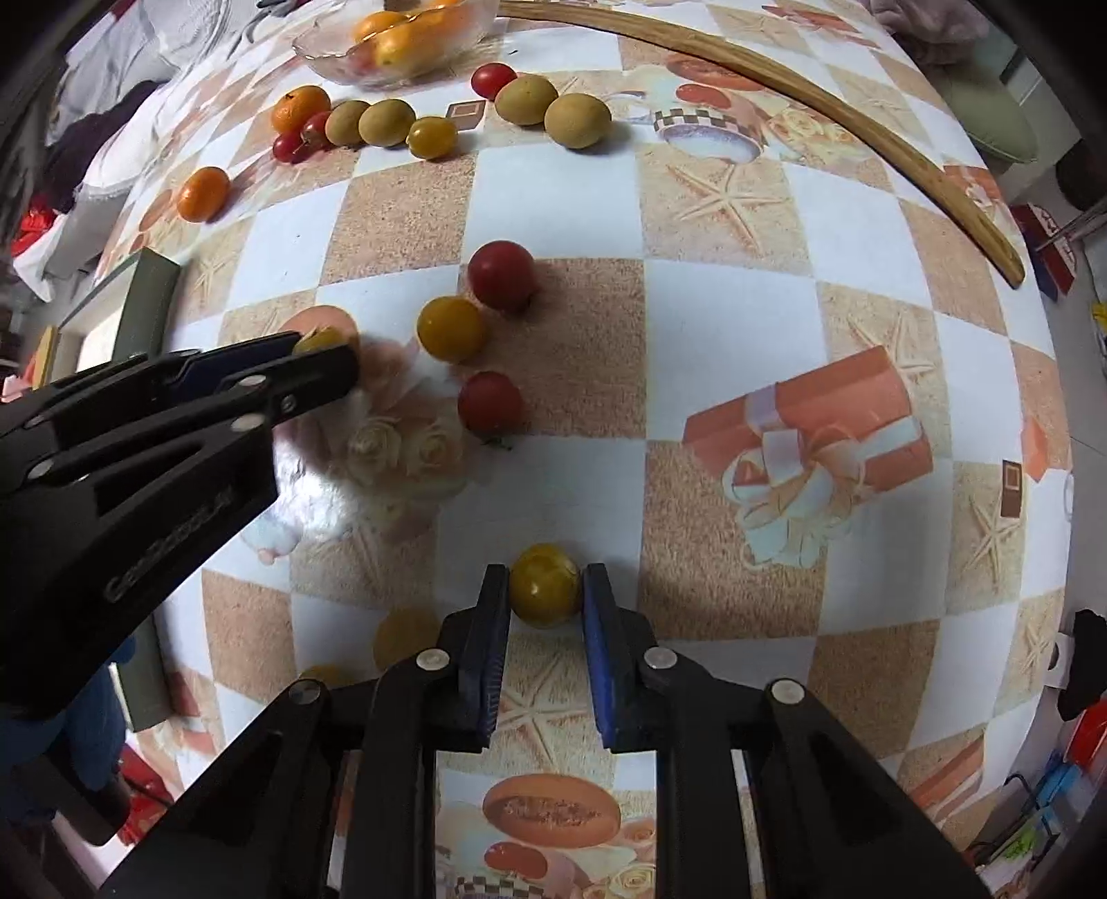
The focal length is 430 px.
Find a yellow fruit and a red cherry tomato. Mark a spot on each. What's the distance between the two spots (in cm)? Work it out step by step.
Yellow fruit: at (544, 588), depth ≈ 11.2 cm
Red cherry tomato: at (490, 404), depth ≈ 12.0 cm
Offset in the image plane ≈ 5.3 cm
Depth offset = 12.0 − 11.2 = 0.8 cm
Total distance = √(offset in the image plane² + depth offset²) = √(5.3² + 0.8²) = 5.4 cm
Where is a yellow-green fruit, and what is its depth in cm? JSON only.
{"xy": [578, 119], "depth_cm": 11.9}
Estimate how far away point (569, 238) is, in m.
0.14
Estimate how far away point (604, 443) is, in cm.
13.1
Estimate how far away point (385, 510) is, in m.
0.14
